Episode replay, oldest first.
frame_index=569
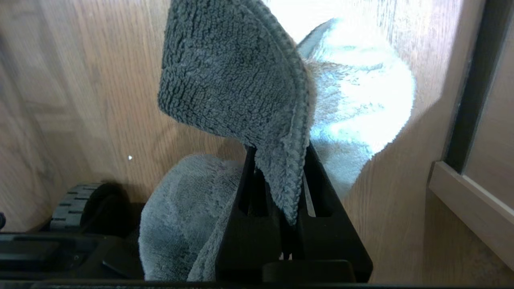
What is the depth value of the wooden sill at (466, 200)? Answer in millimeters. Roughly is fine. 433
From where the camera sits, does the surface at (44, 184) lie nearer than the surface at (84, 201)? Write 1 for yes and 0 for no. 0
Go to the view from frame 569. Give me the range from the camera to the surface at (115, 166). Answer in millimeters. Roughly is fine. 541
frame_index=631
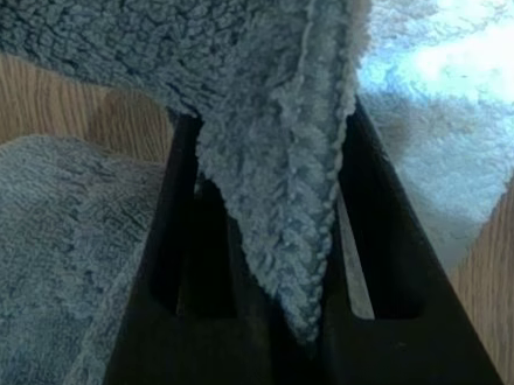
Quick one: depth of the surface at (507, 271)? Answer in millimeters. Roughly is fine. 570
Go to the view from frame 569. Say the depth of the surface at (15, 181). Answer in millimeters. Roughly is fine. 570
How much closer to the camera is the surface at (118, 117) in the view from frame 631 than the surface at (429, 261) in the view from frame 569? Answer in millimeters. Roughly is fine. 107
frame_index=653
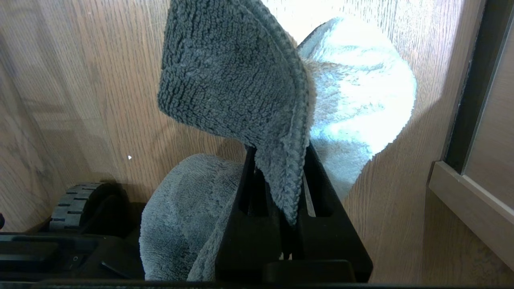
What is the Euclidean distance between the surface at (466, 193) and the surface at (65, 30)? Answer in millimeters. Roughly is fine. 732
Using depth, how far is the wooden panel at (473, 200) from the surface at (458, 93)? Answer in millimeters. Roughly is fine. 185
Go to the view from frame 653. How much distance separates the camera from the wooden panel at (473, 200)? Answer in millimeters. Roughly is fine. 416
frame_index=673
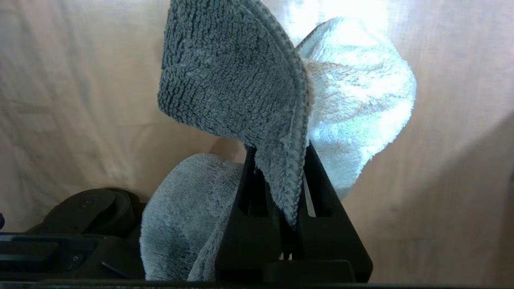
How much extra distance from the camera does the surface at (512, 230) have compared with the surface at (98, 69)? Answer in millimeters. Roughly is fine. 121
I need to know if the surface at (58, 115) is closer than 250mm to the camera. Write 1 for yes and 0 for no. 0
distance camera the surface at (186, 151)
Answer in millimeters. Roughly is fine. 515
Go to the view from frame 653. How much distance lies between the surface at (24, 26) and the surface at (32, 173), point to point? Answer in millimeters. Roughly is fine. 305
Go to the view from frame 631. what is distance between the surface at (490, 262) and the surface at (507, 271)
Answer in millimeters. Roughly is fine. 17
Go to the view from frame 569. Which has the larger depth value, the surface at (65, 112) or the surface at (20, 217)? surface at (20, 217)
